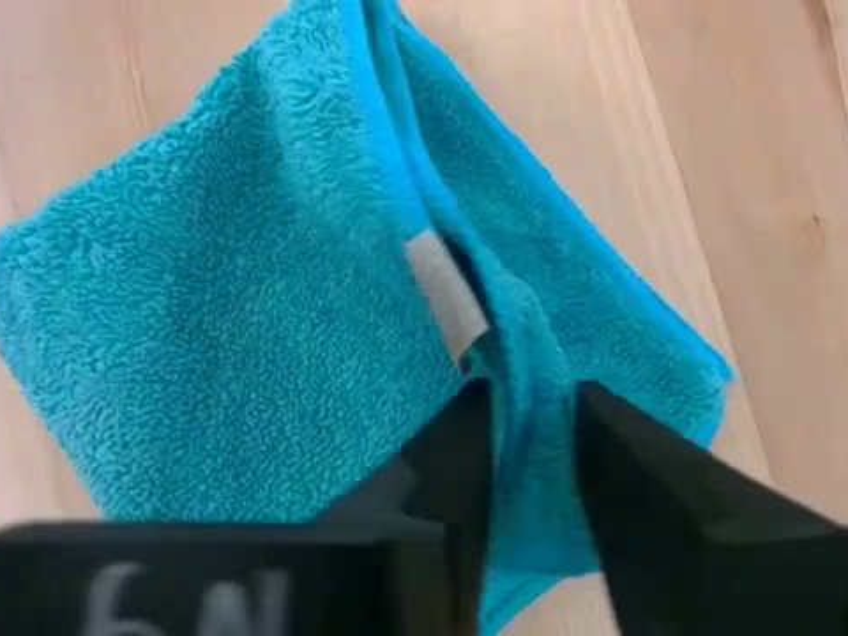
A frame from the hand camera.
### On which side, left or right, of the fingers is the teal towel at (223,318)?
left

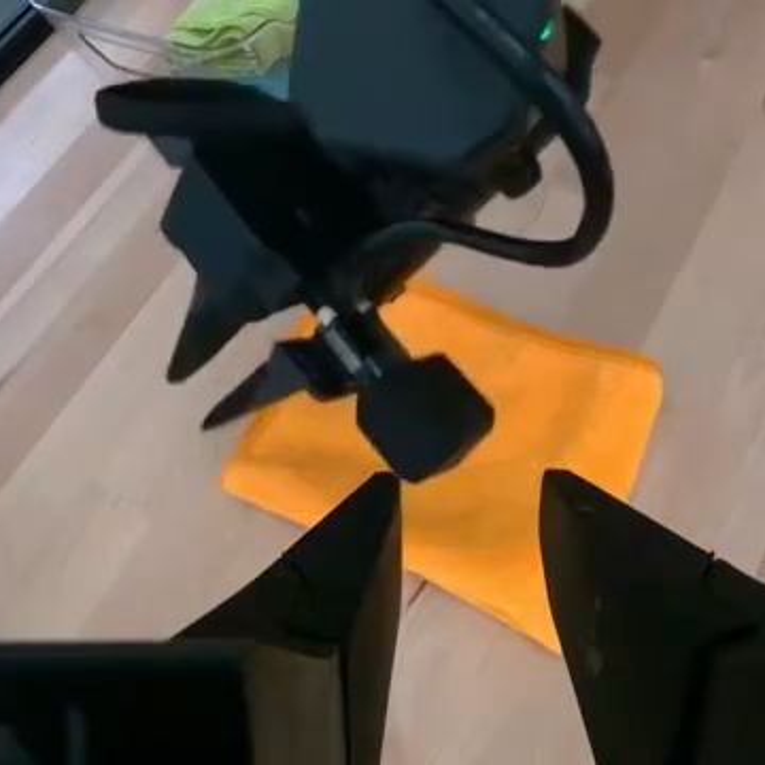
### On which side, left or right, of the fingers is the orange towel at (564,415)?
right

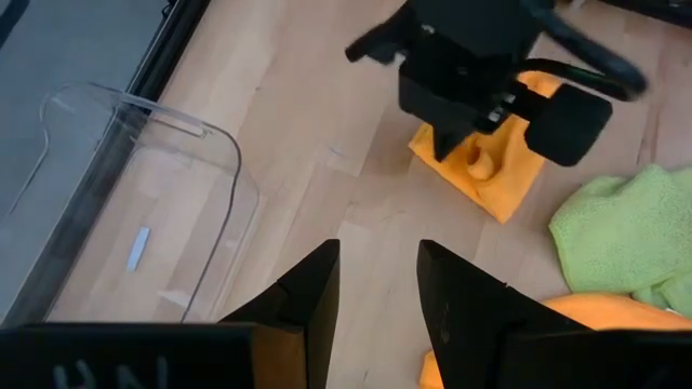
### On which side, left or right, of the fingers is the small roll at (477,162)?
right

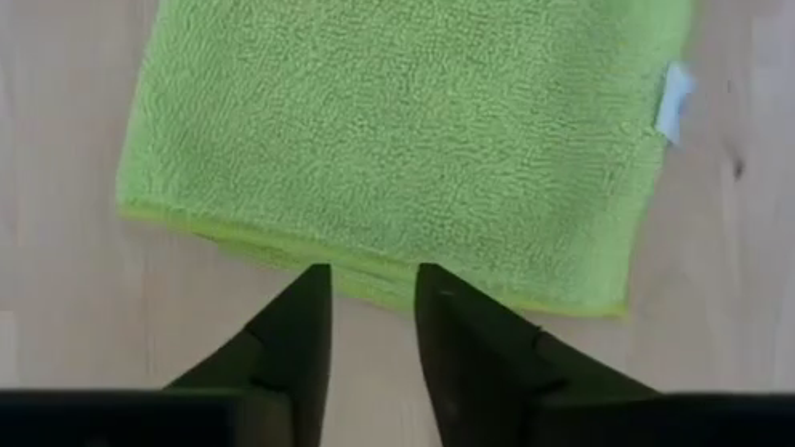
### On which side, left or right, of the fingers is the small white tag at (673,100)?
right

